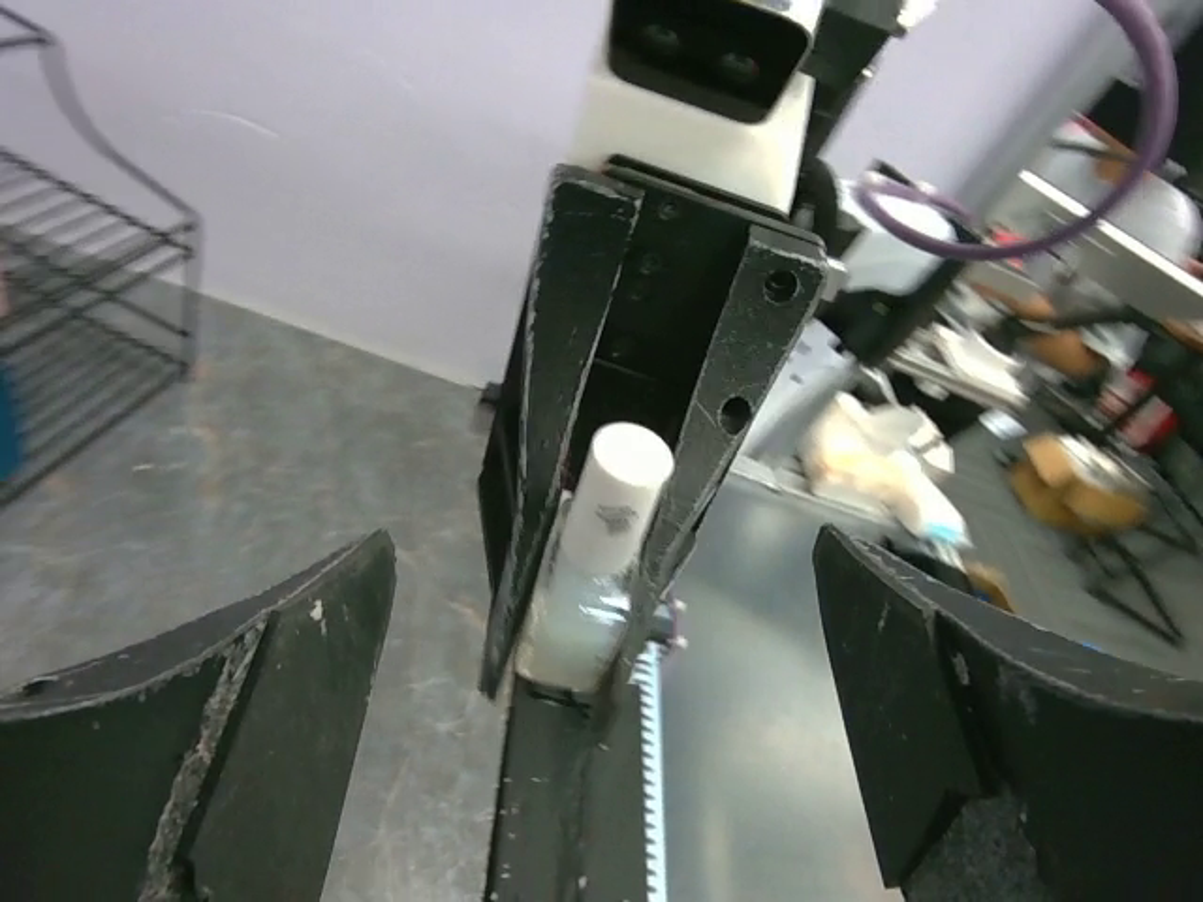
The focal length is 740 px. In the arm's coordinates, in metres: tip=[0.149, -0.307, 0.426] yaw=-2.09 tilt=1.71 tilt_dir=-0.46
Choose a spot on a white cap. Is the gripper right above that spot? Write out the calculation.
White cap: pixel (628, 468)
Going straight down, the gripper lands at: (604, 545)
Offset right in the image: about -0.003 m
Offset up in the image: about 0.002 m
Image right, in the arm's axes = (cos(yaw), sin(yaw)) = (cos(-2.09), sin(-2.09)) = (-0.496, -0.868)
Image up, in the arm's axes = (-sin(yaw), cos(yaw)) = (0.868, -0.496)
Move = offset right * image right + offset up * image up = -0.003 * (-0.496, -0.868) + 0.002 * (0.868, -0.496) = (0.003, 0.002) m
Goal = tip + move = (0.149, -0.307) + (0.003, 0.002) = (0.152, -0.305) m
Length of the move = sqrt(0.003^2 + 0.002^2) = 0.004 m
Lined up (within 0.02 m)? 0.004 < 0.02, so yes
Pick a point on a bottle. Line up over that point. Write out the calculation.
Bottle: pixel (578, 615)
Going straight down, the gripper lands at: (604, 545)
Offset right in the image: about 0.001 m
Offset up in the image: about -0.004 m
Image right, in the arm's axes = (cos(yaw), sin(yaw)) = (cos(-2.09), sin(-2.09)) = (-0.496, -0.868)
Image up, in the arm's axes = (-sin(yaw), cos(yaw)) = (0.868, -0.496)
Move = offset right * image right + offset up * image up = 0.001 * (-0.496, -0.868) + (-0.004) * (0.868, -0.496) = (-0.004, 0.001) m
Goal = tip + move = (0.149, -0.307) + (-0.004, 0.001) = (0.145, -0.306) m
Length of the move = sqrt((-0.004)^2 + 0.001^2) = 0.004 m
Lined up to begin with (within 0.02 m)? 0.004 < 0.02, so yes
